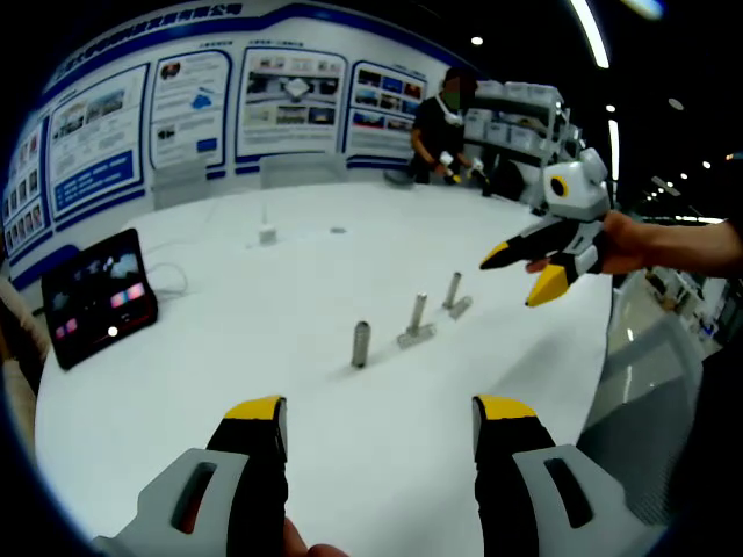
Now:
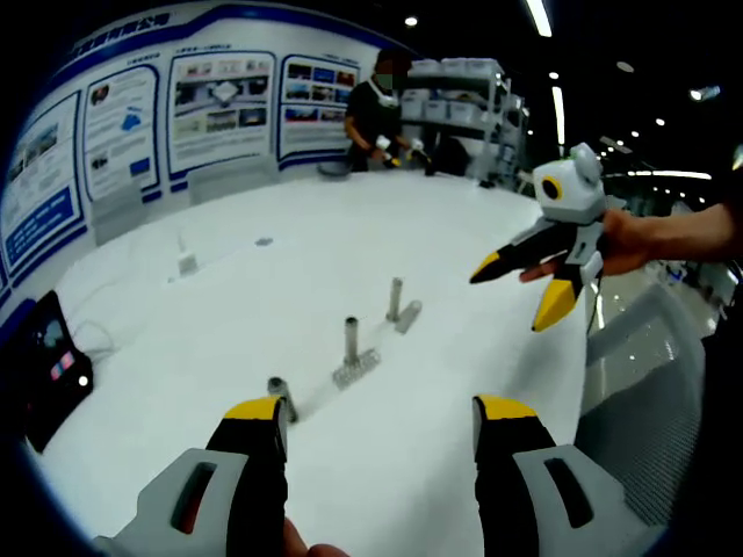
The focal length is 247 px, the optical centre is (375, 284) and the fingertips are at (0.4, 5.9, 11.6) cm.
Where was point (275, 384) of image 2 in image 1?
[363, 327]
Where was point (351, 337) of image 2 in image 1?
[416, 310]
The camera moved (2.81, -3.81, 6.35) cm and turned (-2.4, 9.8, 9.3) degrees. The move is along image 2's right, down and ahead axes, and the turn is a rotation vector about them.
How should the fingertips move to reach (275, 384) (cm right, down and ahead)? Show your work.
Same point in image 1: (363, 327)
Lens distortion: too large to triangulate
Depth by eye ≈ 15.7 cm
Right of the camera ≈ -7.2 cm
Down from the camera ≈ 7.2 cm
From the fingertips = (right, down, depth) - fingertips = (-7.2, 7.2, 15.7) - (0.4, 5.9, 11.6) = (-7.6, 1.3, 4.1) cm
Would closing now pinch that exact spot? no
